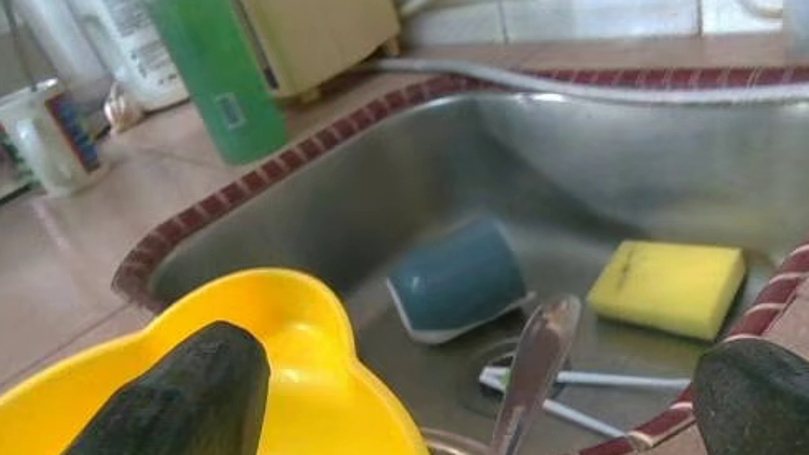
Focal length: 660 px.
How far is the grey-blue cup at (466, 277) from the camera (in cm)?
49.9
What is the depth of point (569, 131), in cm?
50.0
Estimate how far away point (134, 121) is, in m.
0.813
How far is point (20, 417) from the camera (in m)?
0.152
